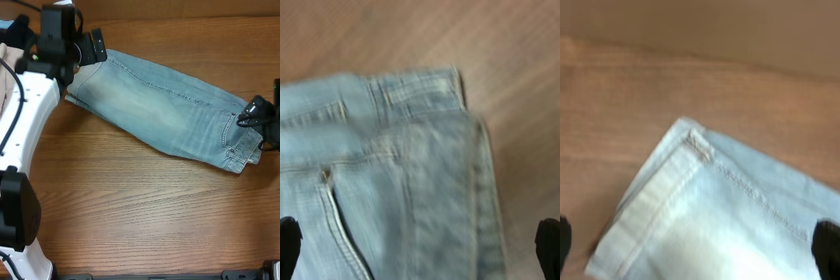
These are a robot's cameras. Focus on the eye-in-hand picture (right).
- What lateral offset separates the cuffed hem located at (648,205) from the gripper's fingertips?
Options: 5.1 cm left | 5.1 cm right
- 5.1 cm left
